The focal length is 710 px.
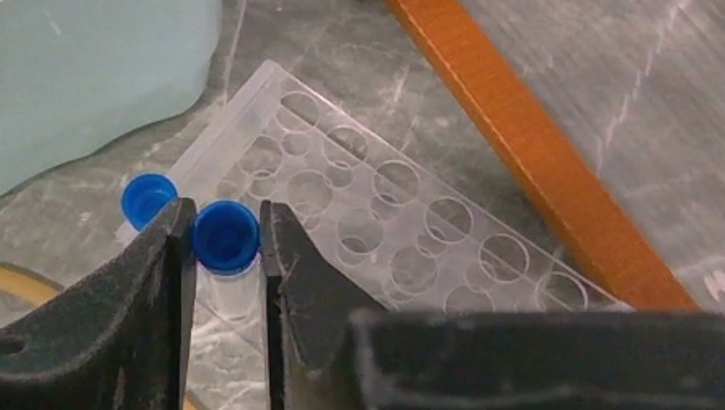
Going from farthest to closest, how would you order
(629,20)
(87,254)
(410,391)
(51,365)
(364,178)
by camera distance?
(629,20) > (364,178) > (87,254) > (51,365) > (410,391)

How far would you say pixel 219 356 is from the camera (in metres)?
0.229

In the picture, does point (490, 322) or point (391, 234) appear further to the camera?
point (391, 234)

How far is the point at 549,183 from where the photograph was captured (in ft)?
0.776

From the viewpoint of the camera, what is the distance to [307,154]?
0.253 m

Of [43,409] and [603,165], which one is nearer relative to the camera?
[43,409]

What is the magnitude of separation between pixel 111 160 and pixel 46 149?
0.029 metres

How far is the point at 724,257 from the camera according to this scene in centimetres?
26.1

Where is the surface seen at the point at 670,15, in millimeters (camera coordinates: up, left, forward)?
(74, -118, 287)

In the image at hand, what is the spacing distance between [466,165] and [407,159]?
0.021 m

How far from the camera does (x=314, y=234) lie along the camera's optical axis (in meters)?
0.245

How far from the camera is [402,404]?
0.109ft

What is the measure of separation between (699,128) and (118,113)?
207 millimetres

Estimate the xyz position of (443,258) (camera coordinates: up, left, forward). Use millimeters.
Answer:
(-18, -26, 248)

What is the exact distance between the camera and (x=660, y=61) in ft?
0.921

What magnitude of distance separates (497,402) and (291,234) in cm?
8.9

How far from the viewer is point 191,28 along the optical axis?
192mm
